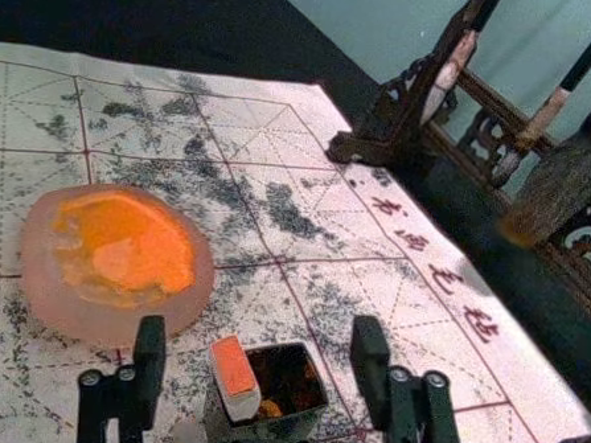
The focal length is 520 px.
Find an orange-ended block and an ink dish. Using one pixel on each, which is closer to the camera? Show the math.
Orange-ended block: at (238, 380), depth ~ 15.2 cm
Ink dish: at (52, 296), depth ~ 22.5 cm
Comparison: 15.2 < 22.5
Closer to the camera: orange-ended block
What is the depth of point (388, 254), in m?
0.342
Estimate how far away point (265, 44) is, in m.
0.599
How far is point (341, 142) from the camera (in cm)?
41.8
